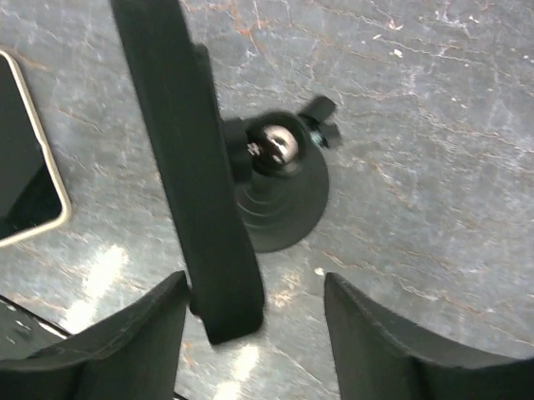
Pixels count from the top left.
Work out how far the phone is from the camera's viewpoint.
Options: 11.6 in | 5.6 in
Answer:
11.6 in
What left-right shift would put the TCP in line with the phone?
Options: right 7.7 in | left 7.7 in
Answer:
left 7.7 in
